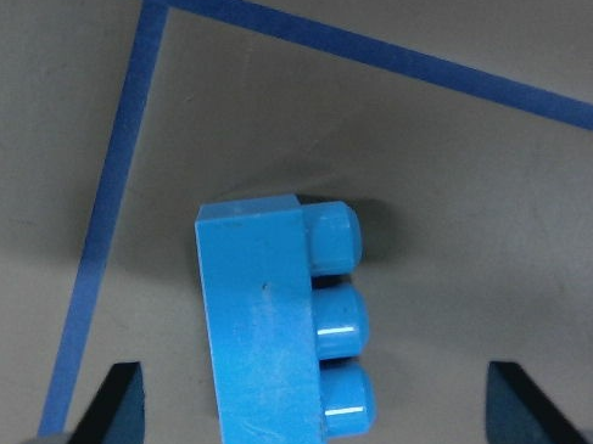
fingertip-to-blue block at (272,339) lateral offset	left by 1.4 centimetres
the blue block at (272,339) distance from viewpoint	19.7 centimetres
